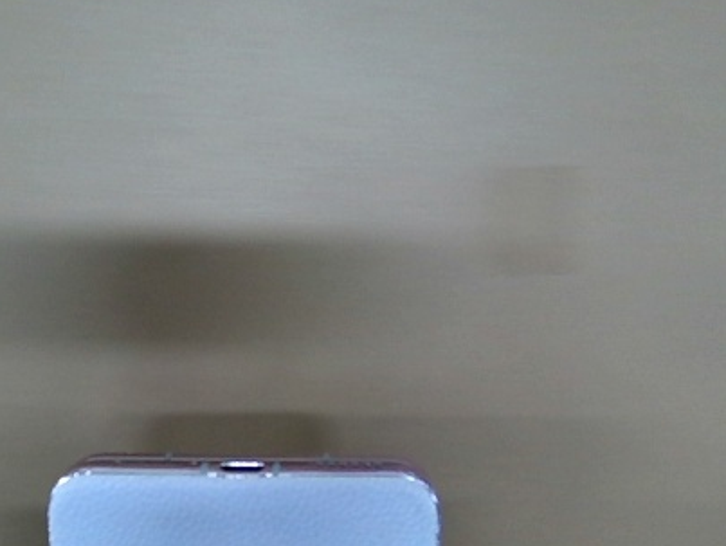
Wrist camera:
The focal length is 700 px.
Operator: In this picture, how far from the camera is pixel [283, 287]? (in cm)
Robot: 18.9
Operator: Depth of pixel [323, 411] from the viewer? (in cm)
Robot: 19.5
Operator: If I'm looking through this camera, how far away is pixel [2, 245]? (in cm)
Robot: 17.5
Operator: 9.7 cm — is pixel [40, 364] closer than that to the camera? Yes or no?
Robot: No.
